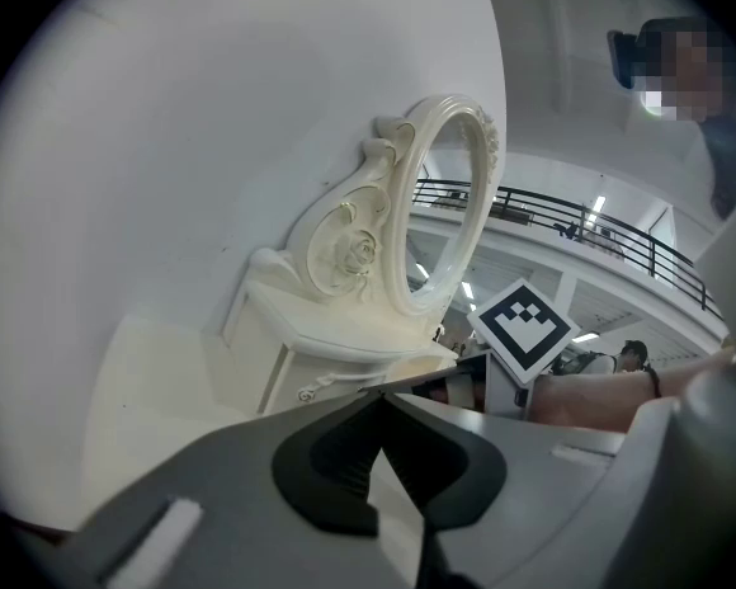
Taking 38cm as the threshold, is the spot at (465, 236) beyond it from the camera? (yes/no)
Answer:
Yes
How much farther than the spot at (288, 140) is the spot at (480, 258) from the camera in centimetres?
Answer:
Roughly 295.4cm.
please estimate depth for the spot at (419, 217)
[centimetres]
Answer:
Somewhere near 351.3cm.
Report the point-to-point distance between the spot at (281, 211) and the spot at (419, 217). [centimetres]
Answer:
Roughly 373.4cm.
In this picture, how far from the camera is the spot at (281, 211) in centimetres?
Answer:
The spot at (281, 211) sits about 22.9cm away.
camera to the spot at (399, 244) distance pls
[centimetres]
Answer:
It's about 34.4cm away.
